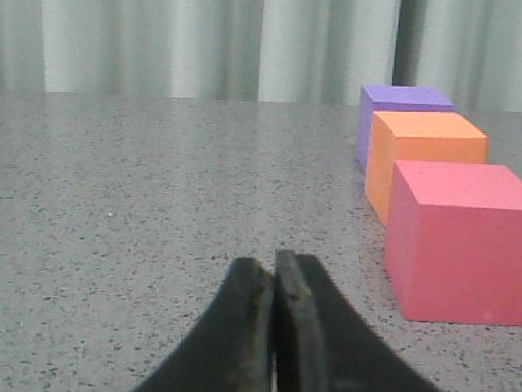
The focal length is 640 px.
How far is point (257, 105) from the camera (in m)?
0.69
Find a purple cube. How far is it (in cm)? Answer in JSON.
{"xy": [378, 96], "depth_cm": 49.2}
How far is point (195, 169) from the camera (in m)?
0.49
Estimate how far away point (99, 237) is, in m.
0.37
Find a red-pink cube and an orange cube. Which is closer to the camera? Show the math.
Red-pink cube: at (468, 224), depth ≈ 29.1 cm
Orange cube: at (442, 136), depth ≈ 38.9 cm
Depths: 29.1 < 38.9
Closer: red-pink cube
